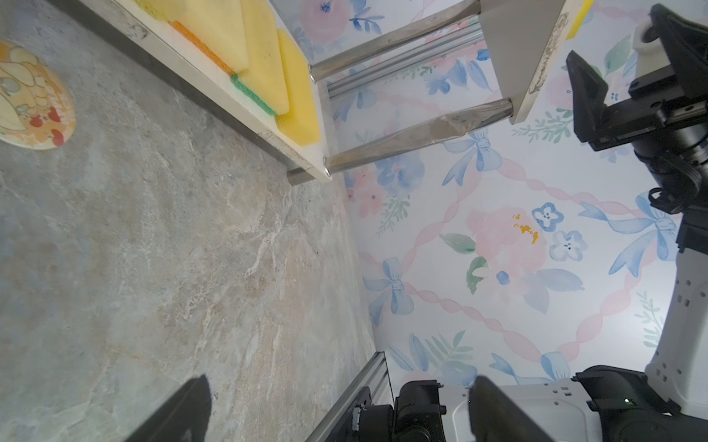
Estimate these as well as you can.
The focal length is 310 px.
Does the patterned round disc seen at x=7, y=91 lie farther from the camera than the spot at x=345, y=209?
no

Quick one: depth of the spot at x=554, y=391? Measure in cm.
44.0 centimetres

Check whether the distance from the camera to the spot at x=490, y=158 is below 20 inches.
no

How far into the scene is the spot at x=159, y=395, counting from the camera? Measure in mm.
209 millimetres

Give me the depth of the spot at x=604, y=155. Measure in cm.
73.6 centimetres

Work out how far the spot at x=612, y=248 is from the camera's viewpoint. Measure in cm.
70.5 centimetres

